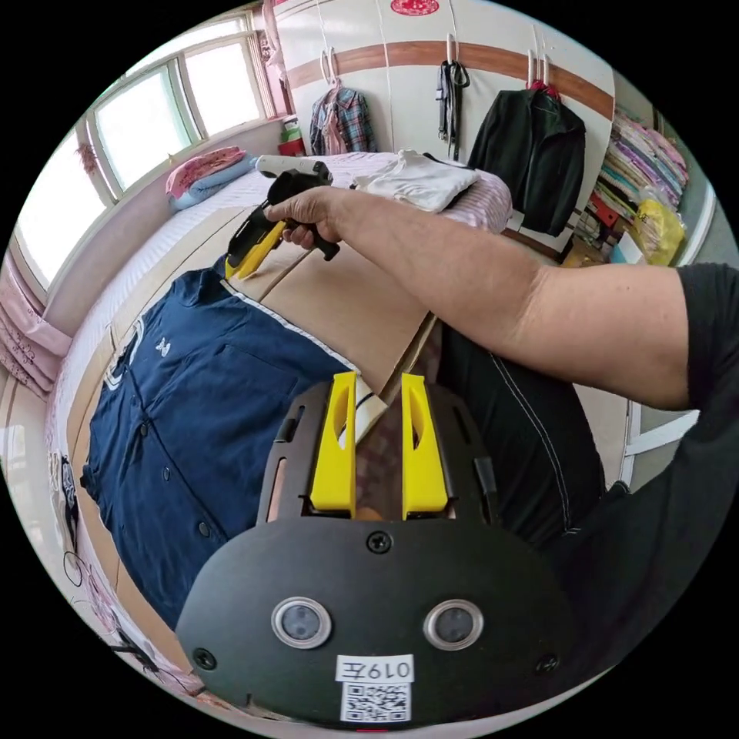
estimated depth of the spot at (232, 347) - 344 mm
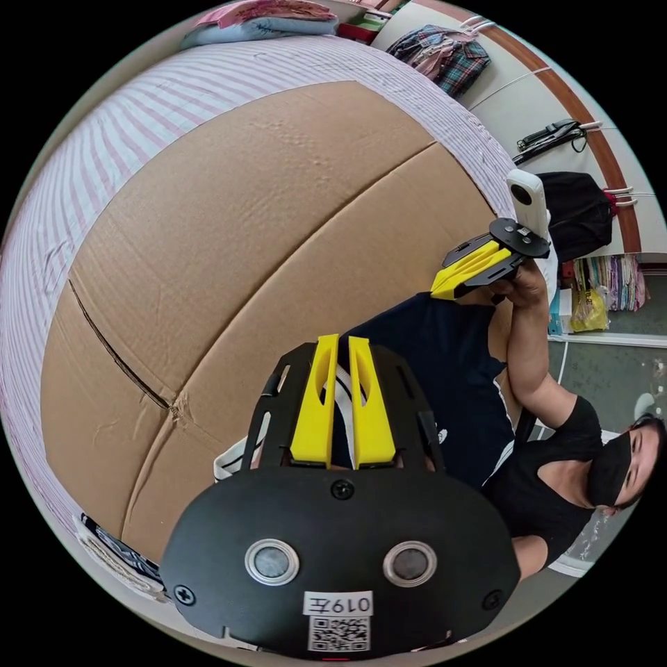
estimated depth of the spot at (340, 273) - 258 mm
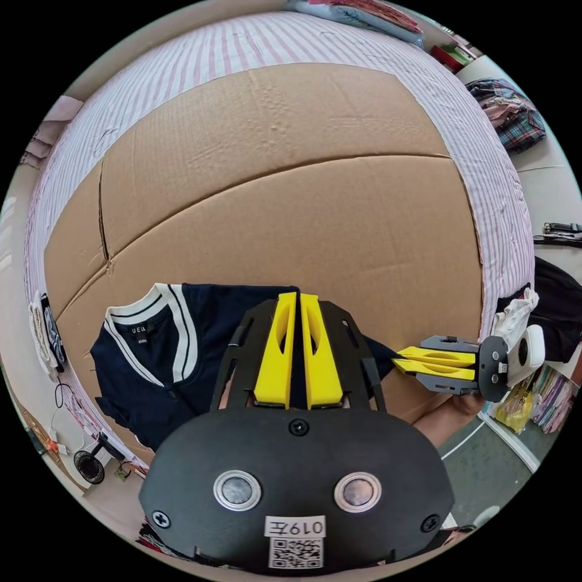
estimated depth of the spot at (348, 159) - 219 mm
